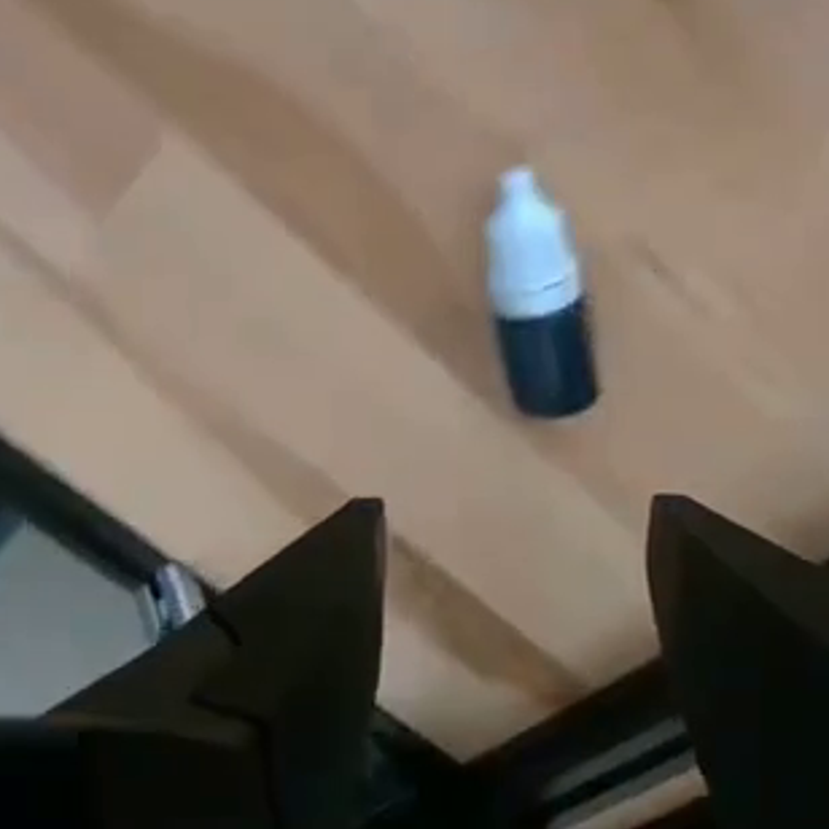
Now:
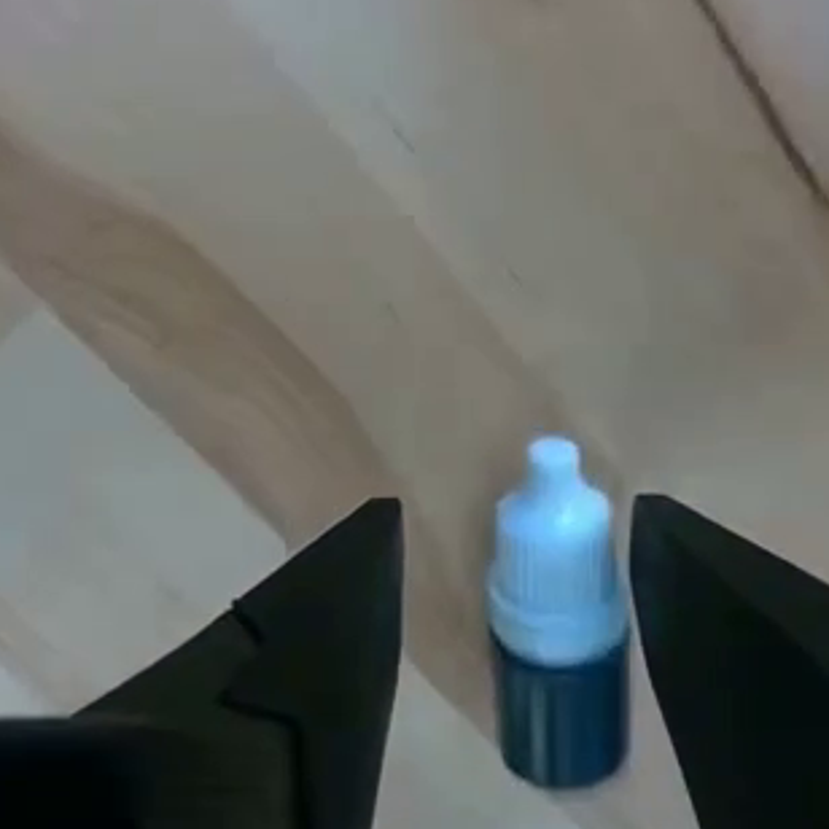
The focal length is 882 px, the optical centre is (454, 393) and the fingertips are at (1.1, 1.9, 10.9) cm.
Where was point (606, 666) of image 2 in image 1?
[573, 315]
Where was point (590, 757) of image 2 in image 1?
[576, 387]
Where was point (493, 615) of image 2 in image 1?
[481, 294]
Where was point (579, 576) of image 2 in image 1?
[545, 257]
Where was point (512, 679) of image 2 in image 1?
[511, 335]
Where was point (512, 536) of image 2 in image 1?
[495, 239]
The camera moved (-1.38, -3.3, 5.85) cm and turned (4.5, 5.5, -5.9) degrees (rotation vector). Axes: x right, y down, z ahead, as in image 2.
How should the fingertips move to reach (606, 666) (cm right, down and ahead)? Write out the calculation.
In image 1: (573, 315)
Lens distortion: small
With the camera's turn undone = (573, 315) rotated by (-4.5, -5.5, 5.9) degrees = (491, 393)
Parallax in y = 393 − 666 = -273 px
Pixels from centre = 393 − 393 = 0 px
Depth = (focal length × move down − pixels from centre × move ahead) / parallax = (882 × (-3.3) − 0 × 5.85) / (-273) = (-2910.6 − 0) / (-273) = -2910.6 / (-273) = 10.7 cm
Right of the camera = (x − centre x) × depth / focal length = (606 − 454) × 10.7 / 882 = 1.8 cm
Down from the camera = (y − centre y) × depth / focal length = (666 − 393) × 10.7 / 882 = 3.3 cm
Offset = (right, down, depth) − fingertips = (1.8, 3.3, 10.7) − (1.1, 1.9, 10.9) = (0.7, 1.4, -0.2) cm
If I closed now, would that point be between the fingertips? maybe
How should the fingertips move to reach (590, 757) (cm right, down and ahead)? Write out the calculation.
In image 1: (576, 387)
Lens distortion: small
With the camera's turn undone = (576, 387) rotated by (-4.5, -5.5, 5.9) degrees = (487, 464)
Parallax in y = 464 − 757 = -293 px
Pixels from centre = 464 − 393 = 71 px
Depth = (focal length × move down − pixels from centre × move ahead) / parallax = (882 × (-3.3) − 71 × 5.85) / (-293) = (-2910.6 − 415.35) / (-293) = -3325.95 / (-293) = 11.4 cm
Right of the camera = (x − centre x) × depth / focal length = (590 − 454) × 11.4 / 882 = 1.8 cm
Down from the camera = (y − centre y) × depth / focal length = (757 − 393) × 11.4 / 882 = 4.7 cm
Offset = (right, down, depth) − fingertips = (1.8, 4.7, 11.4) − (1.1, 1.9, 10.9) = (0.7, 2.8, 0.5) cm
If I closed now, would that point be between the fingertips? no
